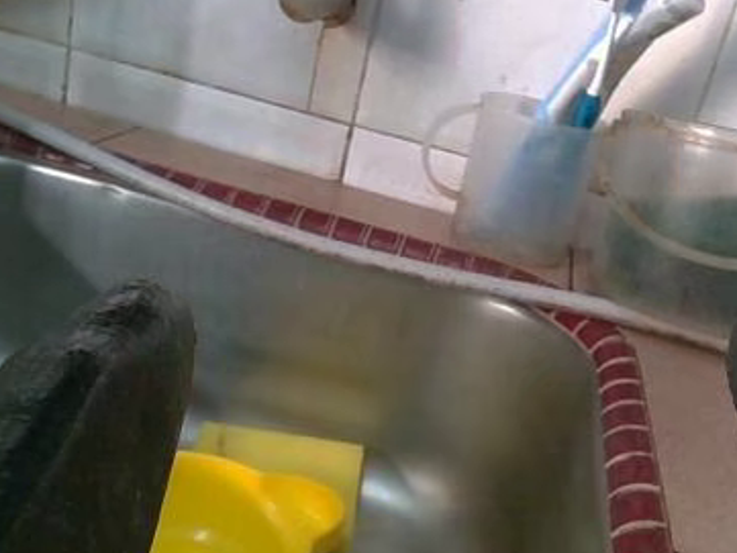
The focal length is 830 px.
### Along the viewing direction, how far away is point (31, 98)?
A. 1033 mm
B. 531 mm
B.

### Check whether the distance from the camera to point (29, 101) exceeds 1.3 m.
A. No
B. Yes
A.

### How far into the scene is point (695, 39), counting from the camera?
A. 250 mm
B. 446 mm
B.

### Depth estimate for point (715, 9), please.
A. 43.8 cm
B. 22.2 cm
A.

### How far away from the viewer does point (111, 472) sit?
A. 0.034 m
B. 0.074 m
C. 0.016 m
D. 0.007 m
B.

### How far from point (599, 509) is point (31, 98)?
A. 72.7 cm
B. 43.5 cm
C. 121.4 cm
B.

